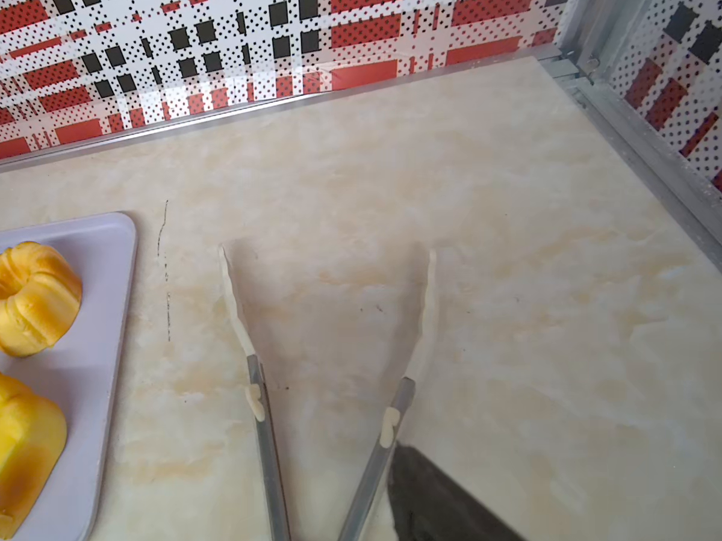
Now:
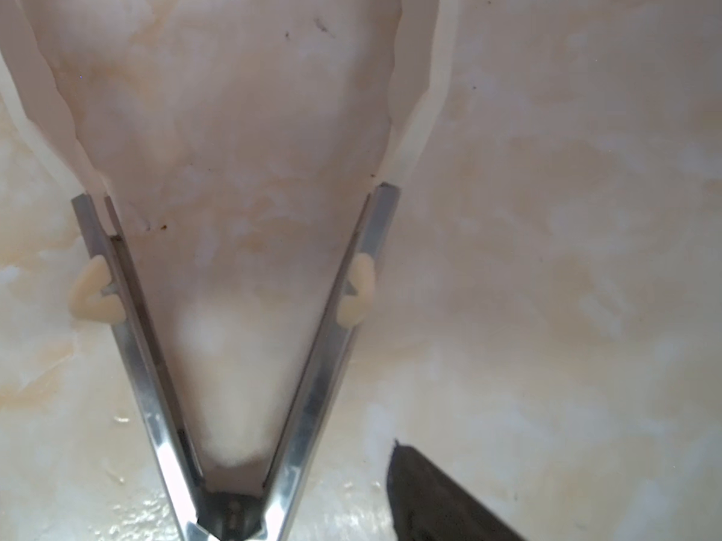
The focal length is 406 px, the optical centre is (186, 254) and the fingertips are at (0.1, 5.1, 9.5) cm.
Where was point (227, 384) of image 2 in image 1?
[314, 491]
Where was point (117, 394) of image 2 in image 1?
[244, 480]
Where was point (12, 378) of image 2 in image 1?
[184, 456]
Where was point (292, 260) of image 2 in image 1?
[358, 420]
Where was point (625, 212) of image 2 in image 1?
[568, 432]
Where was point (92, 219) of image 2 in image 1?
[256, 367]
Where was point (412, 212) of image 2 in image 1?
[431, 406]
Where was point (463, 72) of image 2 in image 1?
[456, 342]
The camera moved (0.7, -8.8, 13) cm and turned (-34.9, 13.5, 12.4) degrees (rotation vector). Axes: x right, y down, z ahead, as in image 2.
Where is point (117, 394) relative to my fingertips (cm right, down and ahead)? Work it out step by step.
In image 1: (244, 480)
Lens distortion: small
Without the rotation = (244, 480) rotated by (34.9, -13.5, -12.4) degrees = (160, 207)
Shift in y = 207 − 394 = -187 px
Pixels from centre = 207 − 254 = -47 px
Depth = (focal length × move down − pixels from centre × move ahead) ÷ shift = (406 × (-8.8) − (-47) × 13) ÷ (-187) = (-3572.8 − (-611)) ÷ (-187) = -2961.8 ÷ (-187) = 15.8 cm
Right of the camera ≈ -2.7 cm
Down from the camera ≈ 5.1 cm
From the fingertips = (right, down, depth) − fingertips = (-2.7, 5.1, 15.8) − (0.1, 5.1, 9.5) = (-2.8, 0.0, 6.3) cm
If I closed now, would that point be between the fingertips? no
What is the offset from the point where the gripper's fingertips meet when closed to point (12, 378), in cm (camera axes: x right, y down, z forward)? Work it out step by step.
In image 1: (184, 456)
Lens distortion: small
Without the rotation = (184, 456) rotated by (34.9, -13.5, -12.4) degrees = (104, 202)
Shift in y = 202 − 378 = -176 px
Pixels from centre = 202 − 254 = -52 px
Depth = (focal length × move down − pixels from centre × move ahead) ÷ shift = (406 × (-8.8) − (-52) × 13) ÷ (-176) = (-3572.8 − (-676)) ÷ (-176) = -2896.8 ÷ (-176) = 16.5 cm
Right of the camera ≈ -7.1 cm
Down from the camera ≈ 4.7 cm
From the fingertips = (right, down, depth) − fingertips = (-7.1, 4.7, 16.5) − (0.1, 5.1, 9.5) = (-7.2, -0.4, 7.0) cm
If I closed now, would that point be between the fingertips? no
